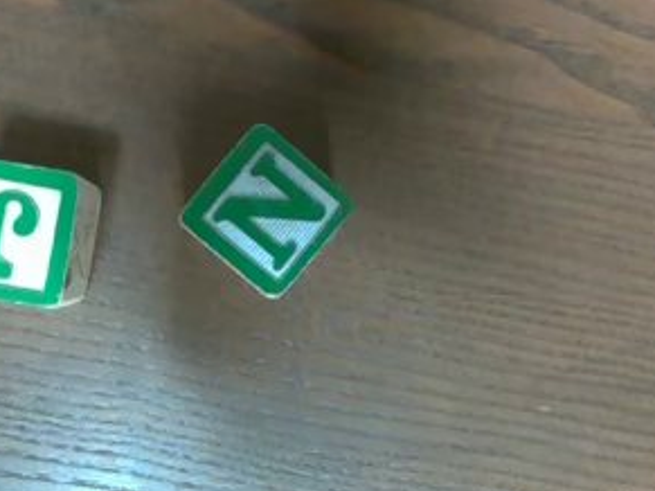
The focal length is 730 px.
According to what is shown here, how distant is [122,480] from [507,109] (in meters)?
0.143

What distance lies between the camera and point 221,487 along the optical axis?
19.0cm

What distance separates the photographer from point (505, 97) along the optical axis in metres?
0.204

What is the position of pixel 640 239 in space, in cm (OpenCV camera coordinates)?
(8.7, -0.1, 20.8)

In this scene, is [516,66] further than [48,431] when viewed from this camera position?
Yes

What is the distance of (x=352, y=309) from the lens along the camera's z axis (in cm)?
19.6

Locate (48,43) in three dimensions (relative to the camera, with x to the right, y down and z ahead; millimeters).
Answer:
(-72, -52, 187)

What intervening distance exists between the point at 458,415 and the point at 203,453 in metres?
0.069

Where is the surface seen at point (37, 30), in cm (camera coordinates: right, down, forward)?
(-7.5, -5.5, 18.7)

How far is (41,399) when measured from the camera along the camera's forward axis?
0.605 feet

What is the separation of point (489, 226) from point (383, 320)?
3.9 cm

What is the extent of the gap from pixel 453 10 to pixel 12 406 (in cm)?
15.7

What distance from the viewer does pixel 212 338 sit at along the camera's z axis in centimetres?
19.1

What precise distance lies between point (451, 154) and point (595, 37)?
0.053 metres

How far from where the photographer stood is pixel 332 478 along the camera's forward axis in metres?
0.194

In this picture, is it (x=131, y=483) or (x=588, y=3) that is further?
(x=588, y=3)

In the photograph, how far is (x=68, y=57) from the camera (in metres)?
0.188

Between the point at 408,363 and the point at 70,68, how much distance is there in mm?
118

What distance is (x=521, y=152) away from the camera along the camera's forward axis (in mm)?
204

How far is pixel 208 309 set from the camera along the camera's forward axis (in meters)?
0.191

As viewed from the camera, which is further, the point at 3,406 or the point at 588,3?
the point at 588,3
